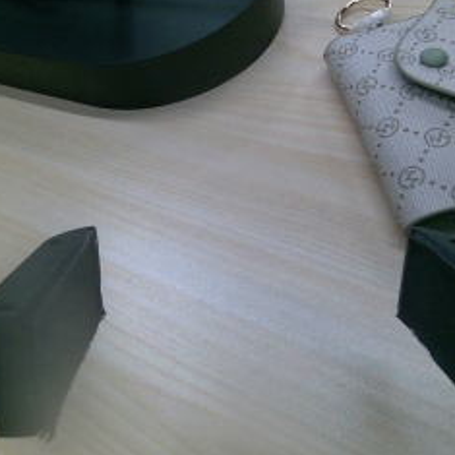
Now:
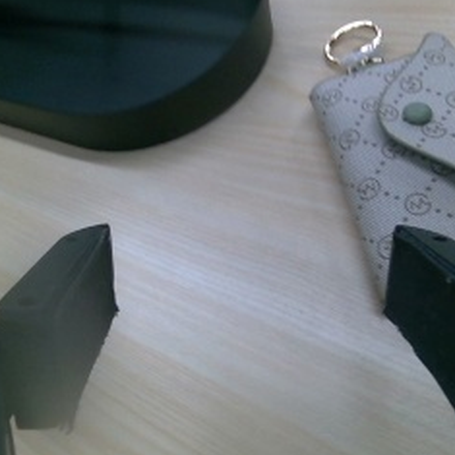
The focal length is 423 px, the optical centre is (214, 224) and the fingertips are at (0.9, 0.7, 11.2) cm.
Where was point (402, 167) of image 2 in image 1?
[421, 106]
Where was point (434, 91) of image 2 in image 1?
[448, 41]
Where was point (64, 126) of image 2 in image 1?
[74, 82]
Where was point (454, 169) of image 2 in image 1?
out of view
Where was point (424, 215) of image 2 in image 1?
[444, 147]
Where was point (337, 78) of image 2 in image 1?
[352, 35]
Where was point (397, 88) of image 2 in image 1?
[413, 37]
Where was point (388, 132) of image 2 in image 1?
[406, 74]
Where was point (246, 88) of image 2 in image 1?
[261, 50]
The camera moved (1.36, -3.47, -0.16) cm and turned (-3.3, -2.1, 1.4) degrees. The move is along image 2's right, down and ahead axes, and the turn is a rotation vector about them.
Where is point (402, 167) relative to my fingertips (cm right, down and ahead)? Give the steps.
In image 1: (421, 106)
Lens distortion: small
Corrected for the turn = (421, 106) rotated by (3.3, 2.1, -1.4) degrees = (441, 71)
Parallax in y = 71 − 167 = -96 px
Pixels from centre = 71 − 224 = -153 px
Depth = (focal length × move down − pixels from centre × move ahead) ÷ parallax = (423 × (-3.47) − (-153) × (-0.16)) ÷ (-96) = (-1467.81 − 24.48) ÷ (-96) = -1492.29 ÷ (-96) = 15.5 cm
Right of the camera = (x − centre x) × depth ÷ focal length = (402 − 214) × 15.5 ÷ 423 = 6.9 cm
Down from the camera = (y − centre y) × depth ÷ focal length = (167 − 224) × 15.5 ÷ 423 = -2.1 cm
From the fingertips = (right, down, depth) − fingertips = (6.9, -2.1, 15.5) − (0.9, 0.7, 11.2) = (6.0, -2.8, 4.3) cm
Would the fingertips close on that exact spot? no
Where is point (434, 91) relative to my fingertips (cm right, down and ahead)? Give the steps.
In image 1: (448, 41)
Lens distortion: small
Corrected for the turn = (448, 41) rotated by (3.3, 2.1, -1.4) degrees = (471, 1)
Parallax in y = 1 − 91 = -90 px
Pixels from centre = 1 − 224 = -223 px
Depth = (focal length × move down − pixels from centre × move ahead) ÷ parallax = (423 × (-3.47) − (-223) × (-0.16)) ÷ (-90) = (-1467.81 − 35.68) ÷ (-90) = -1503.49 ÷ (-90) = 16.7 cm
Right of the camera = (x − centre x) × depth ÷ focal length = (434 − 214) × 16.7 ÷ 423 = 8.7 cm
Down from the camera = (y − centre y) × depth ÷ focal length = (91 − 224) × 16.7 ÷ 423 = -5.3 cm
From the fingertips = (right, down, depth) − fingertips = (8.7, -5.3, 16.7) − (0.9, 0.7, 11.2) = (7.8, -6.0, 5.5) cm
Would the fingertips close on that exact spot? no
